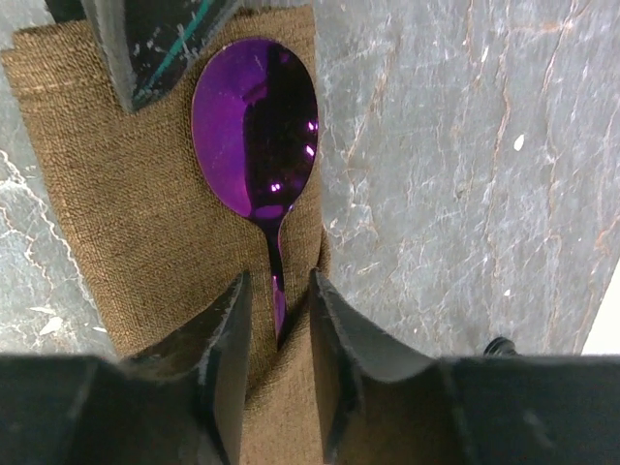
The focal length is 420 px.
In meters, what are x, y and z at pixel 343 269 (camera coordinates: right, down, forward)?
(0.015, 0.017, 0.193)

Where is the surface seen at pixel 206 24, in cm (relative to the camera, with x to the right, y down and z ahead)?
(-2.2, -4.5, 8.9)

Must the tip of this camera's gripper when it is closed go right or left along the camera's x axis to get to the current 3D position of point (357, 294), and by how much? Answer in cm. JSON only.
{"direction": "right", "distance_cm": 3.4}

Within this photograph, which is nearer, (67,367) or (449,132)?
(67,367)

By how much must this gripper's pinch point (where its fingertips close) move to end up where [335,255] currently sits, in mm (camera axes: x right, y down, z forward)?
(22, -7, 39)

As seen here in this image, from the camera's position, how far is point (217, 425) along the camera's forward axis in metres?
0.072

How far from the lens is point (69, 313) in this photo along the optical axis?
0.456 ft

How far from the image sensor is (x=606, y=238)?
304 millimetres

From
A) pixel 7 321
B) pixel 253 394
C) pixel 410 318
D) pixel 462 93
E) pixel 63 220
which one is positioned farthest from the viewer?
pixel 410 318

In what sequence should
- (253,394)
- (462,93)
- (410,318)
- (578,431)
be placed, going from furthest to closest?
(410,318)
(462,93)
(253,394)
(578,431)

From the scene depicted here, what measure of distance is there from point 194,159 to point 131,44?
4.7 centimetres

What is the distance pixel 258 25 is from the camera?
0.112 m

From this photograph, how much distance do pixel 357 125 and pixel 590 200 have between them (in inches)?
7.52

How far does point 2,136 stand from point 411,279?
182 millimetres

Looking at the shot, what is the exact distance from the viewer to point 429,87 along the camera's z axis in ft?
0.585

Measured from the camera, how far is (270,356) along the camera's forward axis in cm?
15.9

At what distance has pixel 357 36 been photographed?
15.4 centimetres

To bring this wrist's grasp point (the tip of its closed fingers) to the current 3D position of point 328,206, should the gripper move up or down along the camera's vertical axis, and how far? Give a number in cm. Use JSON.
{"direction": "up", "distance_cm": 2.8}

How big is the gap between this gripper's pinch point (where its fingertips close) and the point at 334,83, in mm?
75

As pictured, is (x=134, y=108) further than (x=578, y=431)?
Yes

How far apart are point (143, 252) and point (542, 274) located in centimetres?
25.6

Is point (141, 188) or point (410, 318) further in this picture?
point (410, 318)

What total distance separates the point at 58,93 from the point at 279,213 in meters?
0.069

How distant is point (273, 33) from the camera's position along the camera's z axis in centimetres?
11.6

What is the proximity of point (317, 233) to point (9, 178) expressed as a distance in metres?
0.098

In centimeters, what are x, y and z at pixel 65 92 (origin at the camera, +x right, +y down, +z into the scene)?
(-5.7, -3.3, 9.4)

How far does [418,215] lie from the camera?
204mm
